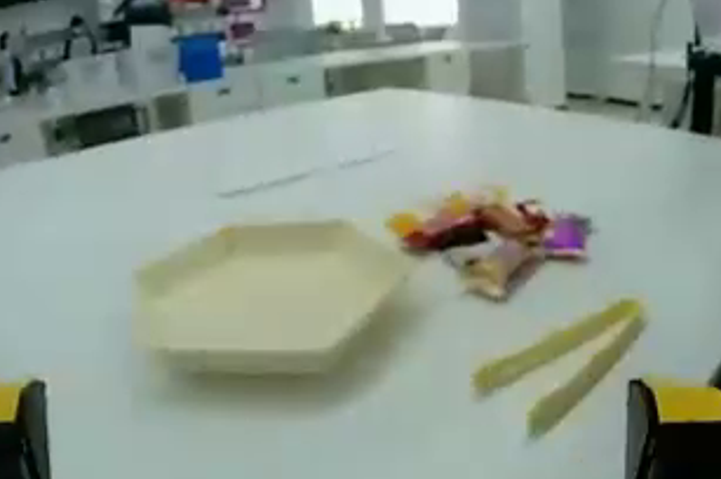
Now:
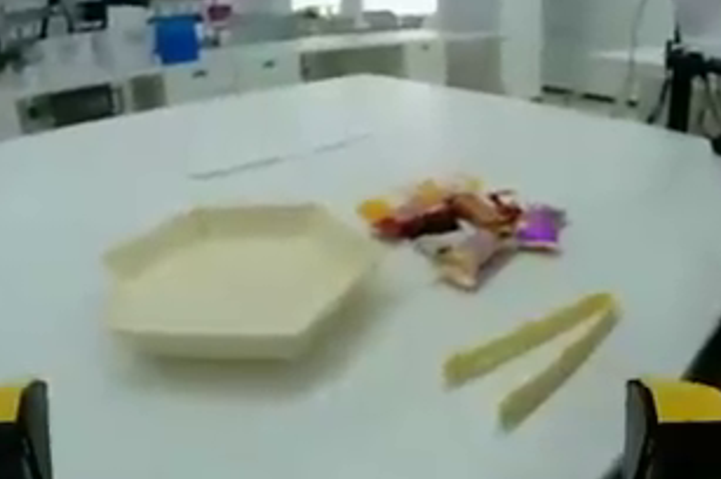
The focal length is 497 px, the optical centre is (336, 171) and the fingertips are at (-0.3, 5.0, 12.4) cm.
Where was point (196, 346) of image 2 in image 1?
[226, 362]
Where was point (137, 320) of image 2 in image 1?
[167, 337]
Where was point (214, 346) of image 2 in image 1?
[245, 361]
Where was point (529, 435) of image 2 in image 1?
[557, 444]
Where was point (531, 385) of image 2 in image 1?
[560, 392]
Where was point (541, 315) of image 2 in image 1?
[568, 323]
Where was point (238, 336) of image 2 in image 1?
[269, 351]
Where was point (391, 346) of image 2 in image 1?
[420, 358]
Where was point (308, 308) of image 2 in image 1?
[338, 323]
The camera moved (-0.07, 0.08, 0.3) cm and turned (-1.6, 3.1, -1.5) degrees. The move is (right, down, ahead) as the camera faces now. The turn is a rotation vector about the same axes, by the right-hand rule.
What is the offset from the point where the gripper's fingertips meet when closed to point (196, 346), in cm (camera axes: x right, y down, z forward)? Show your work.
In image 1: (226, 362)
Lens distortion: too large to triangulate
Depth by eye ≈ 27.2 cm
Right of the camera ≈ -8.3 cm
Down from the camera ≈ 10.3 cm
Offset = (right, down, depth) - fingertips = (-8.3, 10.3, 27.2) - (-0.3, 5.0, 12.4) = (-8.0, 5.3, 14.8) cm
Would closing now pinch that exact spot? no
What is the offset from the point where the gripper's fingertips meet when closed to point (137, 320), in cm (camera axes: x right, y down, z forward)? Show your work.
In image 1: (167, 337)
Lens distortion: too large to triangulate
Depth by eye ≈ 31.7 cm
Right of the camera ≈ -13.9 cm
Down from the camera ≈ 10.4 cm
Offset = (right, down, depth) - fingertips = (-13.9, 10.4, 31.7) - (-0.3, 5.0, 12.4) = (-13.6, 5.4, 19.3) cm
Would closing now pinch that exact spot? no
